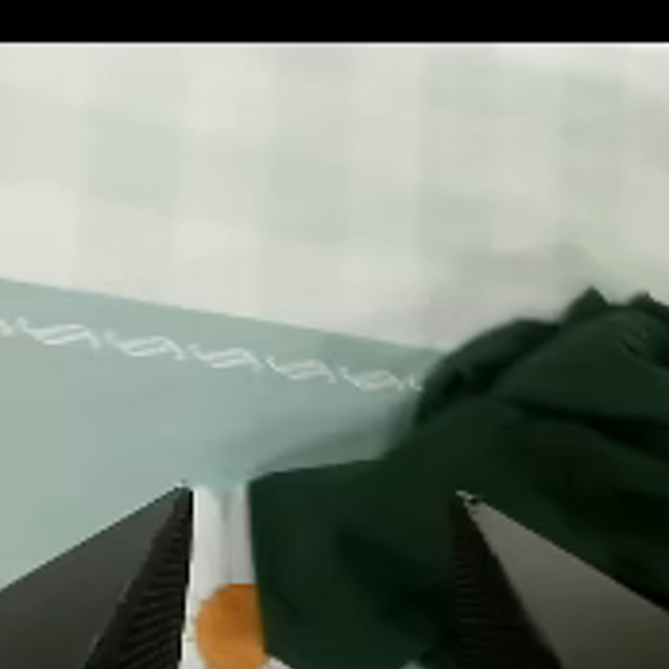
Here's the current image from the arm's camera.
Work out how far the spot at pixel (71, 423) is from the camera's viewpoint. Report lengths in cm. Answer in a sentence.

The spot at pixel (71, 423) lies at roughly 37.0 centimetres from the camera.

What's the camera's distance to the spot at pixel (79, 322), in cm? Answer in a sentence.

The spot at pixel (79, 322) sits 37.7 centimetres from the camera.

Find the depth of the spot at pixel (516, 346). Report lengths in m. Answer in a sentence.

From the viewpoint of this photo, the spot at pixel (516, 346) is 0.444 metres away.

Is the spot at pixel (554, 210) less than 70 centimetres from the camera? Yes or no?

yes

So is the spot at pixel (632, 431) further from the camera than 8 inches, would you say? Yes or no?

yes

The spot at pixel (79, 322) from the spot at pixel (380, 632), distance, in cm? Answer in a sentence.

Measured point to point, the spot at pixel (79, 322) and the spot at pixel (380, 632) are 17.8 centimetres apart.

